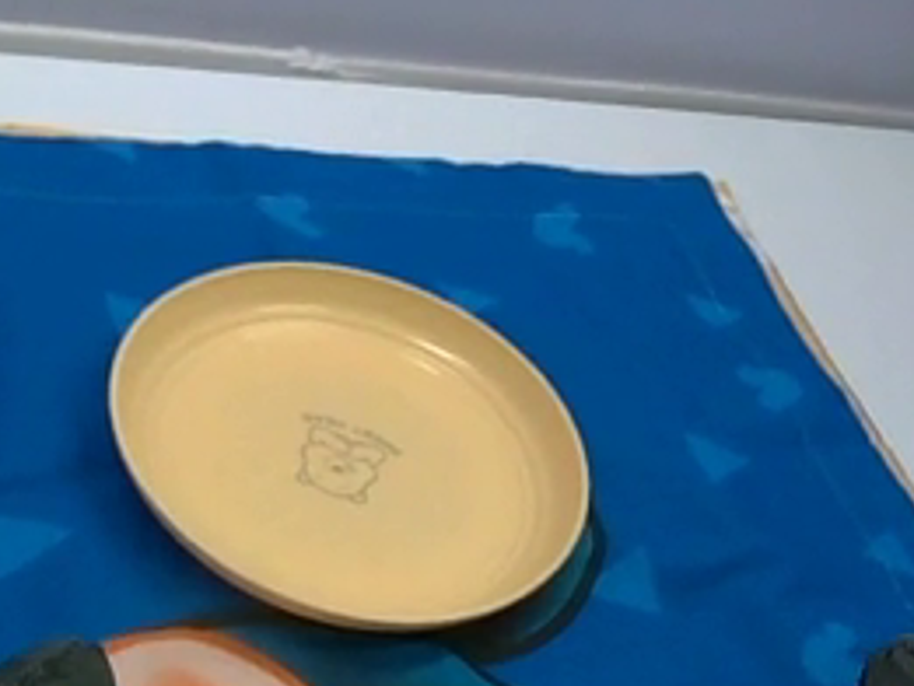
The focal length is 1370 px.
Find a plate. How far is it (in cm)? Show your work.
Pixel: (348, 449)
Opposite edges: (125, 336), (566, 557)
Size in pixels = √((566 - 125)² + (557 - 336)²) = 493 px
Real size ≈ 20.0 cm
Distance = focal length × real size / size in pixels = 1370 × 20.0 / 493 = 55.6 cm
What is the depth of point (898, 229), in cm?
87.9
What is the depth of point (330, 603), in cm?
52.0
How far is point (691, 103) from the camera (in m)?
0.897
